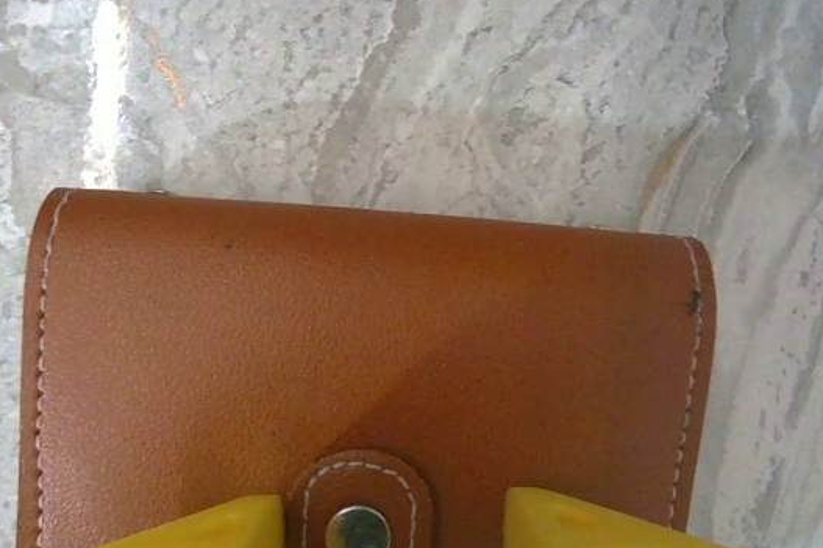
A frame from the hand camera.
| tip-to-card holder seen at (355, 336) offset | 6 mm left, 27 mm up, 9 mm forward |
